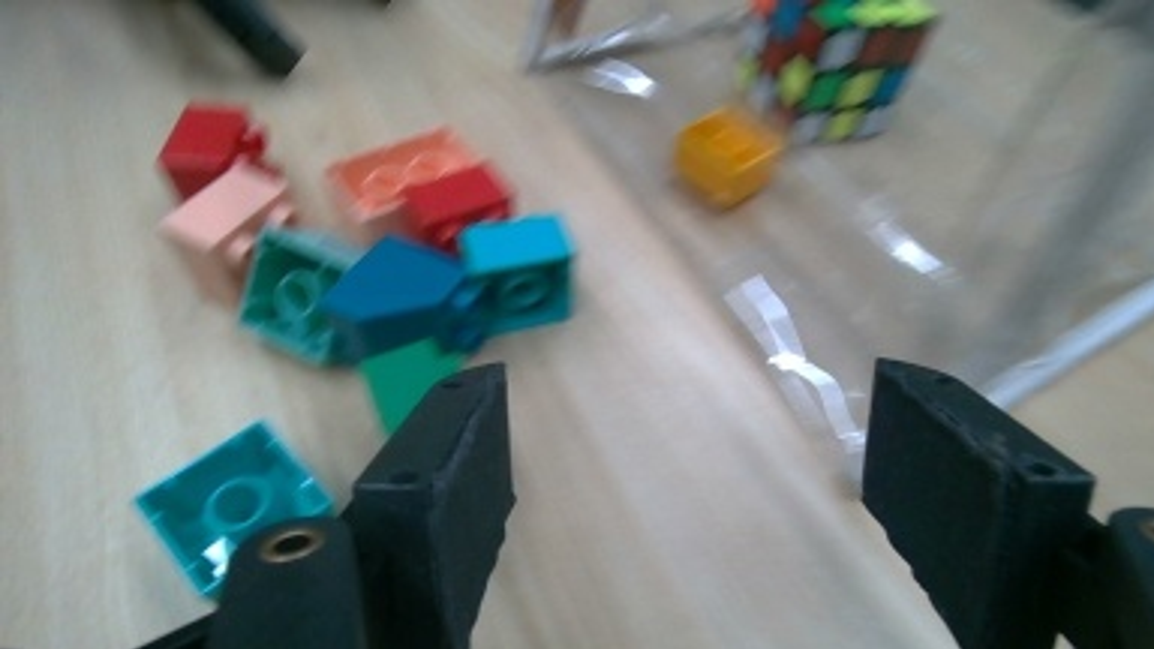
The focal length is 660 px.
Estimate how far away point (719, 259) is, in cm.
25.1
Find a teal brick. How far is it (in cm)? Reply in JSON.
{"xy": [232, 503], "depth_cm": 15.8}
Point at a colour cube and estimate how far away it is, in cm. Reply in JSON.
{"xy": [833, 52], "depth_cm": 25.9}
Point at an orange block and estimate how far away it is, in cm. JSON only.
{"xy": [728, 154], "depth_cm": 26.2}
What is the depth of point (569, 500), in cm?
18.8
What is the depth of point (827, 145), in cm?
30.4
